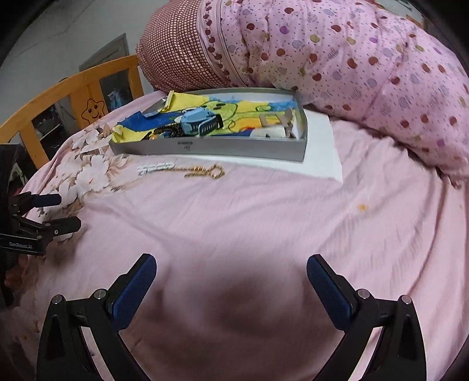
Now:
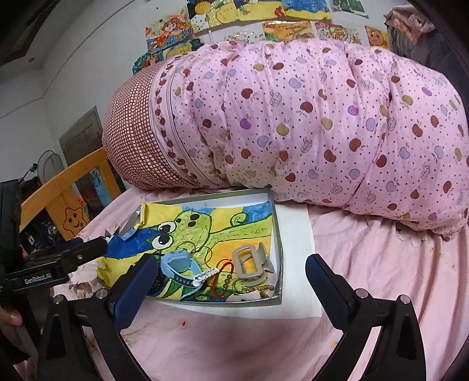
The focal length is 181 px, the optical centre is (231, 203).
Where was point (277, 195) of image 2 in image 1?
[302, 96]
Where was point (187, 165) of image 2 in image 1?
[223, 60]
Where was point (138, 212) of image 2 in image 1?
[164, 100]
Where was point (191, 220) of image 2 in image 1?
[217, 106]
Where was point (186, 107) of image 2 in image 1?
[234, 13]
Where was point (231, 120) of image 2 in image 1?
[272, 26]
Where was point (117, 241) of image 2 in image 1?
[138, 116]
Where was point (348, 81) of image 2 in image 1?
[372, 23]
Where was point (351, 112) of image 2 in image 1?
[372, 41]
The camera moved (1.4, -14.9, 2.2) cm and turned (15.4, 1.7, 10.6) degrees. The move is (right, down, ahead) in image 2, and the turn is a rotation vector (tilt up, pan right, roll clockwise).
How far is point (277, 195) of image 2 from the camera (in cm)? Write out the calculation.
Same point in image 1: (302, 96)
Lens distortion: too large to triangulate
Depth by eye: about 37.0 cm
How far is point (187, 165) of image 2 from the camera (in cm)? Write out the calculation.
Same point in image 1: (223, 60)
Lens distortion: too large to triangulate
Depth by eye: about 39.2 cm
